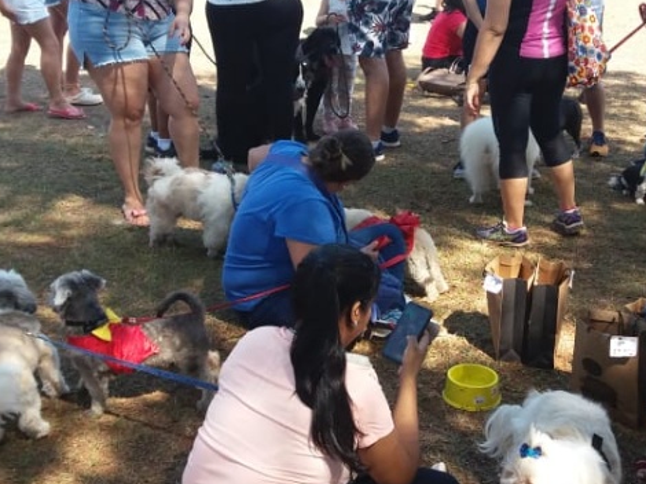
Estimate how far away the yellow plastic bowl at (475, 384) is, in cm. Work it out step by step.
Endpoints: (442, 392), (500, 392)
True span ≈ 23.4 cm
Apparent span = 500 - 442 = 58 px
Focal length ≈ 890 px
Depth = focal length · true span / apparent span = 890 · 23.4 / 58 = 359.1 cm
